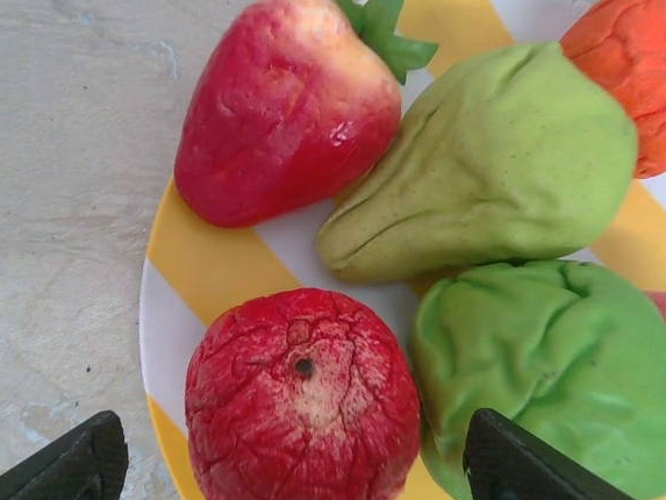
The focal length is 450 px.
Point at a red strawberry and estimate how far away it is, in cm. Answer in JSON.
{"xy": [284, 112], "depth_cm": 12.2}
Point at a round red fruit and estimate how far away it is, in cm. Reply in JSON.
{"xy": [300, 412], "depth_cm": 9.5}
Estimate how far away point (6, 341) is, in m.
0.16
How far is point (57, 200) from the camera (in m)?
0.17
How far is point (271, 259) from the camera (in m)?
0.16
